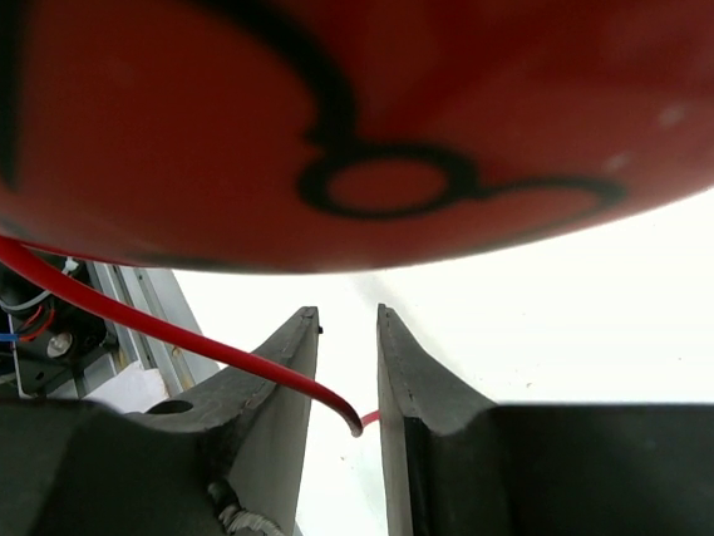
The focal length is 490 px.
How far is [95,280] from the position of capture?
39.7 centimetres

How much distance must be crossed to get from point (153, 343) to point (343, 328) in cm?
14.9

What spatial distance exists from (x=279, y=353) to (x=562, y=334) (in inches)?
7.85

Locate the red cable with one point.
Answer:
[215,347]

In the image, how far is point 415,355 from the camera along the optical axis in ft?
0.336

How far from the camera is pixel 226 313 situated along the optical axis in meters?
0.336

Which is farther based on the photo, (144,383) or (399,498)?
(144,383)

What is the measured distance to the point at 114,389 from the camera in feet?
1.081

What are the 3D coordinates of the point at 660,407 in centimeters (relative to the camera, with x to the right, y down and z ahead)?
(2.1, 1.0, 3.4)

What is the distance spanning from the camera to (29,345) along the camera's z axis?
0.366 meters

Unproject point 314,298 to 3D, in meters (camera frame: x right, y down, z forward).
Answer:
(-0.028, 0.019, 0.321)

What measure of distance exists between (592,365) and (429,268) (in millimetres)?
108

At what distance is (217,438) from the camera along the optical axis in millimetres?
52

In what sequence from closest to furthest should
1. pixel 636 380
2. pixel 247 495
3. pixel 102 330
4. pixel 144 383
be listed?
1. pixel 247 495
2. pixel 636 380
3. pixel 144 383
4. pixel 102 330

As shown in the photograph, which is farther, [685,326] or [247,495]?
[685,326]

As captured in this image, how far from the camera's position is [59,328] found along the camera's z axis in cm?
36.9

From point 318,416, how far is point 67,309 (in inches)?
9.14

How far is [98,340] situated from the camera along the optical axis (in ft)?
1.160

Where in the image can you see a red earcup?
(340,93)
